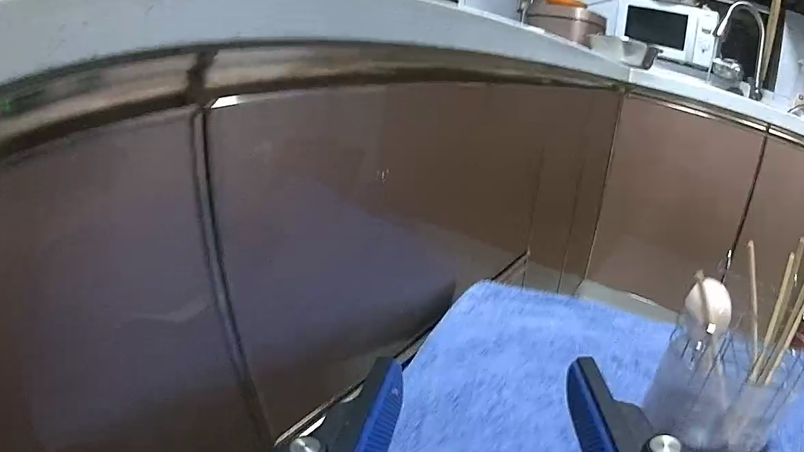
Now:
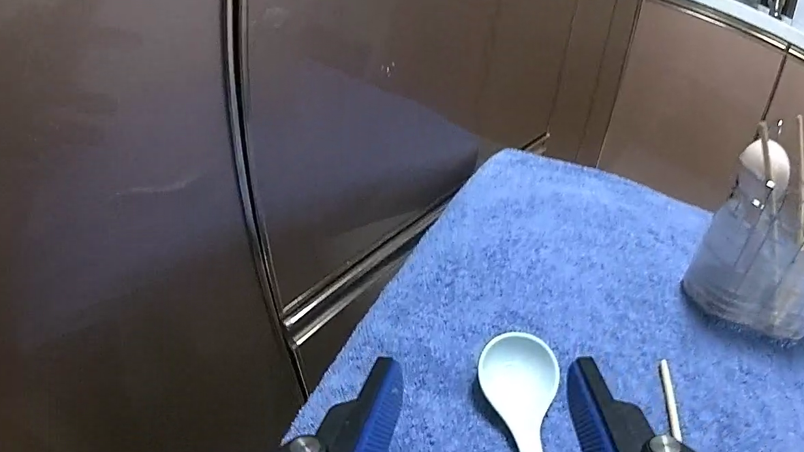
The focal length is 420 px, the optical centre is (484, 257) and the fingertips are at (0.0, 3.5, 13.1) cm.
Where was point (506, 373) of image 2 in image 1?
out of view
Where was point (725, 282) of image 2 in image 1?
[675, 413]
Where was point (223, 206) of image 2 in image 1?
[212, 346]
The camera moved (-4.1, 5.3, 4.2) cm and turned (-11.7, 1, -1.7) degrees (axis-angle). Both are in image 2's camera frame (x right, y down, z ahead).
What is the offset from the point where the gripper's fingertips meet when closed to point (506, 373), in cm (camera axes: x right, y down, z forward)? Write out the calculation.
Same point in image 1: out of view, so can't triangulate
Depth ≈ 23.7 cm
Right of the camera ≈ 1.3 cm
Down from the camera ≈ 6.7 cm
From the fingertips = (right, down, depth) - fingertips = (1.3, 6.7, 23.7) - (0.0, 3.5, 13.1) = (1.3, 3.2, 10.6) cm
Between the fingers? no
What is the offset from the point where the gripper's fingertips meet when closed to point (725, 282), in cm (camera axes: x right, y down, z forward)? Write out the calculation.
Same point in image 1: (675, 413)
Lens distortion: too large to triangulate
Depth ≈ 30.7 cm
Right of the camera ≈ 20.0 cm
Down from the camera ≈ 2.1 cm
From the fingertips = (right, down, depth) - fingertips = (20.0, 2.1, 30.7) - (0.0, 3.5, 13.1) = (20.0, -1.4, 17.6) cm
Between the fingers? no
